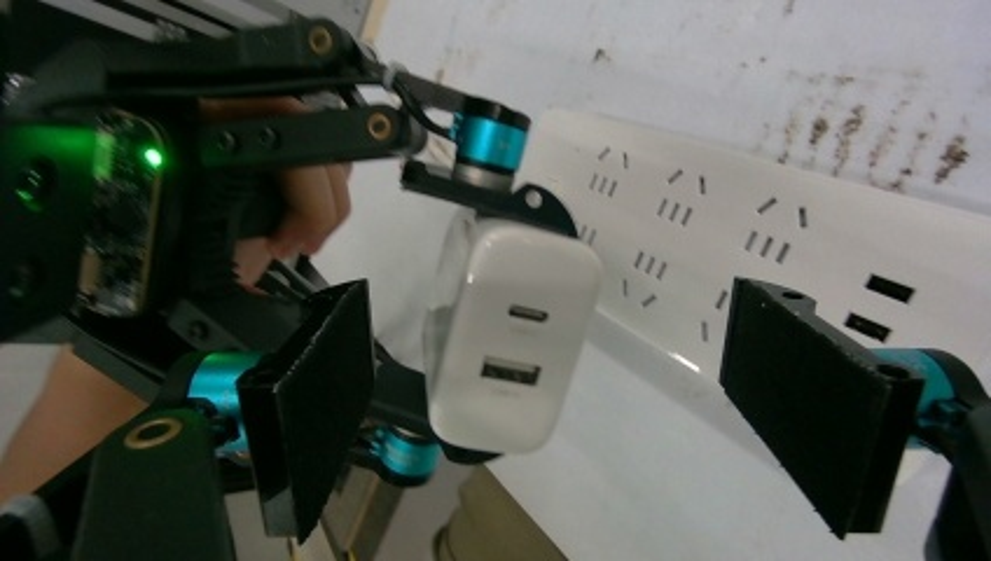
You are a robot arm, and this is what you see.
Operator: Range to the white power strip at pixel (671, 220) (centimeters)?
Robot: about 22.0 cm
